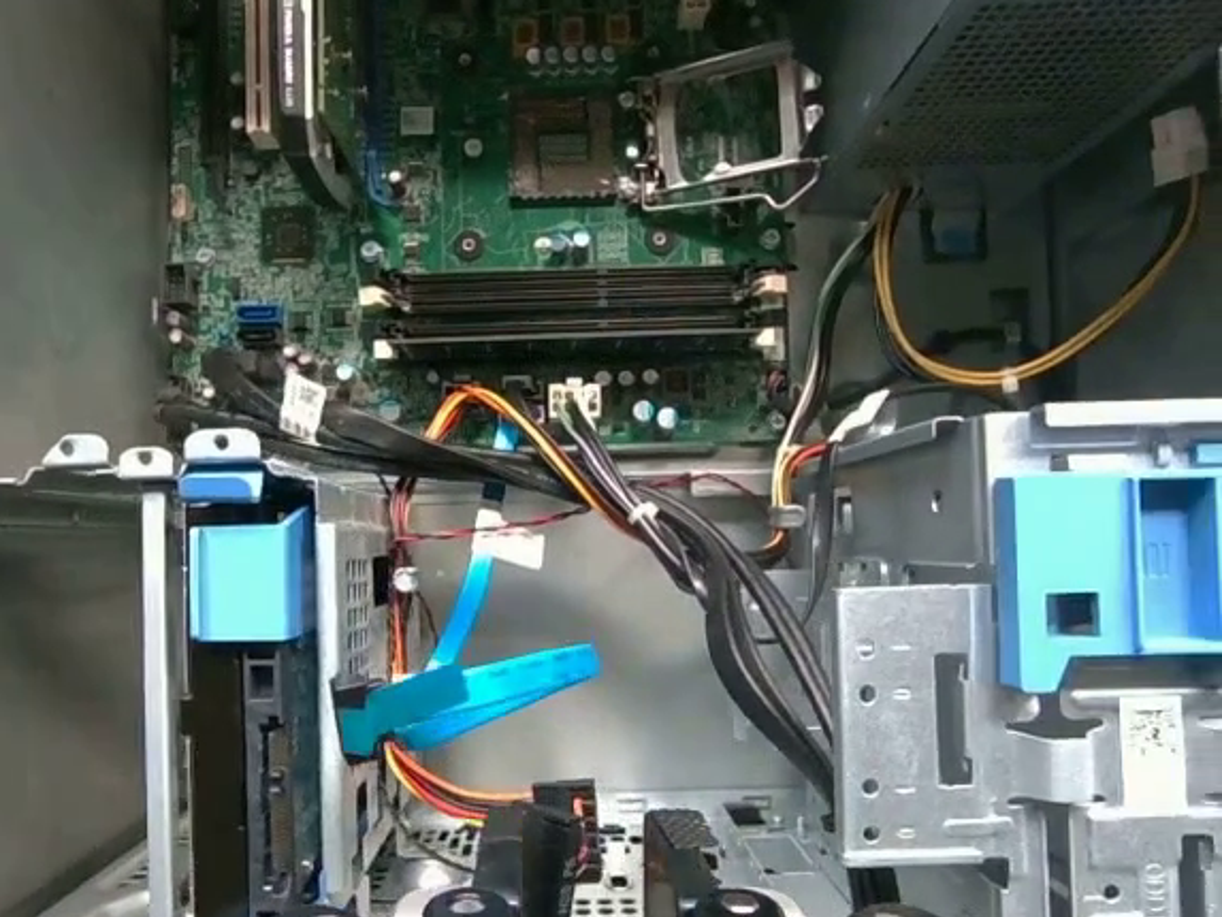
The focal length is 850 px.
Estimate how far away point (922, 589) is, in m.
0.182
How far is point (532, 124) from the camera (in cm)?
33.1
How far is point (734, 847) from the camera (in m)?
0.295
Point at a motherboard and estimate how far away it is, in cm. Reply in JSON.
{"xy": [427, 201], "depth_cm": 33.4}
